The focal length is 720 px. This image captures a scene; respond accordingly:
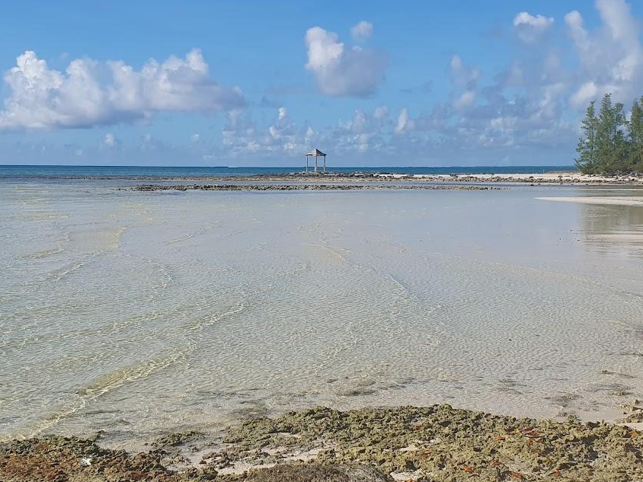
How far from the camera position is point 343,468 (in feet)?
16.3

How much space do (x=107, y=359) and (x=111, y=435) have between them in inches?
104

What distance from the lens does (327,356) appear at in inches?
379

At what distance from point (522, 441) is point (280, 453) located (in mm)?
2165

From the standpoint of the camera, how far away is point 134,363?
922 cm

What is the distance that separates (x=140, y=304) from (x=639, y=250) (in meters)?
14.8

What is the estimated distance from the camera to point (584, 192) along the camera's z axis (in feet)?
209

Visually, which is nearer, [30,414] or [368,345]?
[30,414]

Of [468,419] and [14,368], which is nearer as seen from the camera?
[468,419]

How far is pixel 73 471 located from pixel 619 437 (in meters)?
4.81

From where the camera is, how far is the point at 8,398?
787cm

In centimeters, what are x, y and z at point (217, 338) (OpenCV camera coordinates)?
(-154, 145, 1049)

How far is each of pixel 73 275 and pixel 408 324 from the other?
27.0ft

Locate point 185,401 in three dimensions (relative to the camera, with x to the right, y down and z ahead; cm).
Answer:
(-151, 179, 784)

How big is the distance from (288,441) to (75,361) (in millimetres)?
3951

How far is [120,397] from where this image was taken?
26.1 feet

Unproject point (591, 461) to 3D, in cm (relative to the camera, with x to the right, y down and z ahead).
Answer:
(226, 185, 598)

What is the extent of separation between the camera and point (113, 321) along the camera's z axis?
37.5ft

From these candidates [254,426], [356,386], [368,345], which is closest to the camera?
[254,426]

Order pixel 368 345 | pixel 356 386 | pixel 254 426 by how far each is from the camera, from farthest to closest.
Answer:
1. pixel 368 345
2. pixel 356 386
3. pixel 254 426

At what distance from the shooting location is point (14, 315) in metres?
11.7

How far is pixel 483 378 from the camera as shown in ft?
28.4

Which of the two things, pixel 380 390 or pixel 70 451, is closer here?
pixel 70 451
